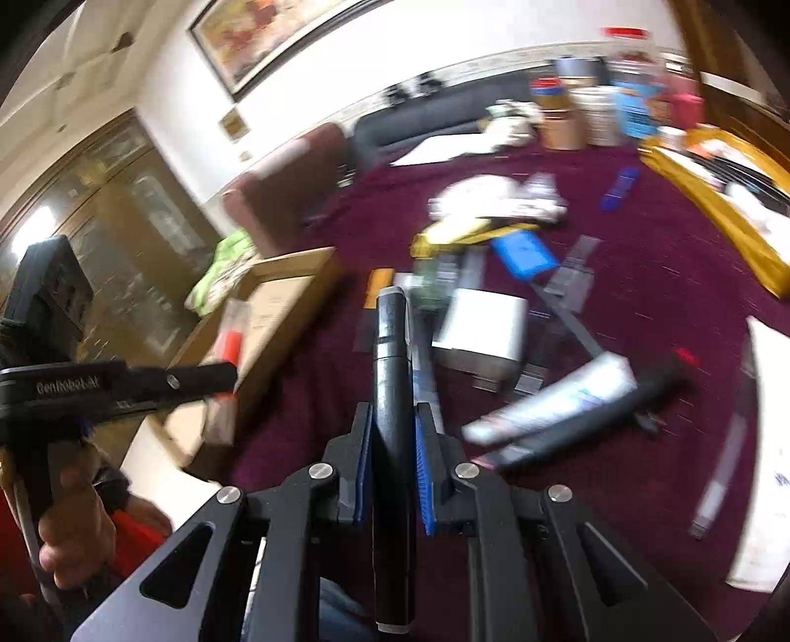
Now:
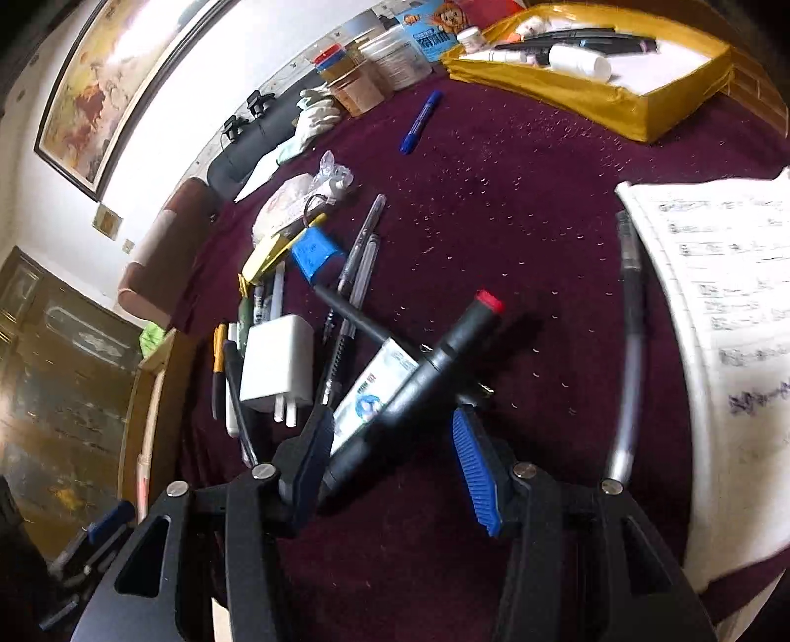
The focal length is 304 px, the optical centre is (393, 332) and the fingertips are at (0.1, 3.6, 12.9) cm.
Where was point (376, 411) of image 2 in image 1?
[595, 404]
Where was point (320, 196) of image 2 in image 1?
[537, 209]
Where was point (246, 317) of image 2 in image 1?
[430, 275]
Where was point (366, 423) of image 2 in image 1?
[586, 411]
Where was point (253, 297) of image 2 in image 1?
[437, 260]
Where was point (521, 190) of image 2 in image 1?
[690, 288]
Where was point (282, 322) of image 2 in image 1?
[504, 298]
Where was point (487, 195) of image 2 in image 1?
[667, 279]
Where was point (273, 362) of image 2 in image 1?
[491, 327]
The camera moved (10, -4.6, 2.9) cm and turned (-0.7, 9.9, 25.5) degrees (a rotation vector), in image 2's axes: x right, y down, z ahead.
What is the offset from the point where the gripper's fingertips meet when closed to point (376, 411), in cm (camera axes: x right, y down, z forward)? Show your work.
In image 1: (595, 404)
Lens distortion: too large to triangulate
Depth by eye: about 13.4 cm
Right of the camera = (x - centre x) * depth / focal length = (376 - 393) * 13.4 / 304 = -0.7 cm
Down from the camera = (y - centre y) * depth / focal length = (411 - 332) * 13.4 / 304 = 3.5 cm
From the fingertips = (right, down, depth) - fingertips = (-0.7, 3.5, 13.4) - (0.1, 3.6, 12.9) = (-0.8, -0.1, 0.5) cm
Would the fingertips close on that exact spot? yes
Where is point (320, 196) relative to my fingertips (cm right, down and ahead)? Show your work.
In image 1: (537, 209)
Lens distortion: too large to triangulate
Depth by eye: about 25.9 cm
Right of the camera: about -6.9 cm
Down from the camera: about -12.7 cm
From the fingertips = (right, down, depth) - fingertips = (-6.9, -12.7, 25.9) - (0.1, 3.6, 12.9) = (-7.0, -16.3, 13.0) cm
Would the fingertips close on that exact spot? no
